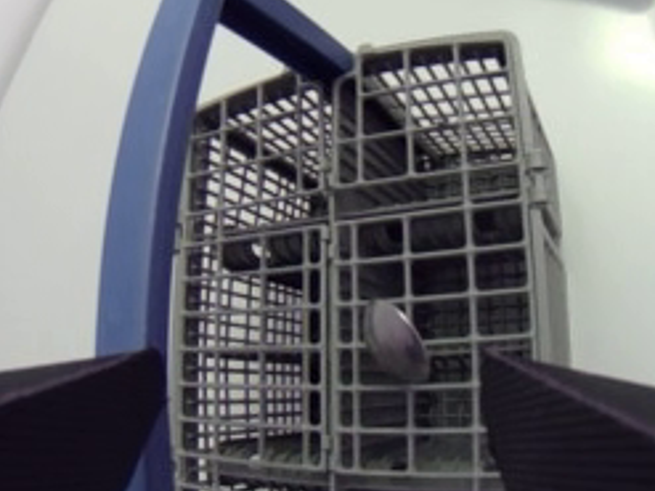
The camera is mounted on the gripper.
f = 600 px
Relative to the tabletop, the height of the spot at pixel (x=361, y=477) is 12.0 cm.
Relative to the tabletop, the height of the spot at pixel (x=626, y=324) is 0.0 cm.
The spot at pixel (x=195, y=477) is 12.0 cm above the tabletop.
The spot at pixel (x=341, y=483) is 12.0 cm above the tabletop.
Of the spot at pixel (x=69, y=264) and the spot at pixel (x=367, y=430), the spot at pixel (x=69, y=264) is lower.
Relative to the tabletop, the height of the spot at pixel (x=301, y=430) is 11.7 cm.
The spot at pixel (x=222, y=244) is 12.0 cm above the tabletop.
